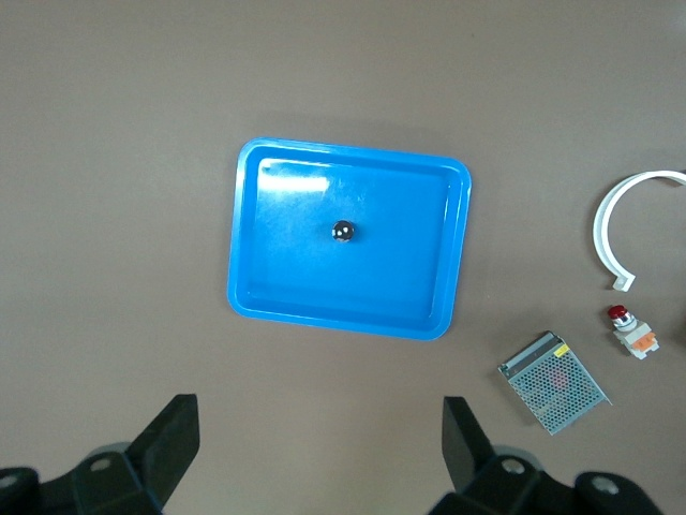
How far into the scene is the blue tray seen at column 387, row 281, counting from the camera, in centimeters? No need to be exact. Approx. 63 cm
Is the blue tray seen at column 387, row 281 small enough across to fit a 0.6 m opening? Yes
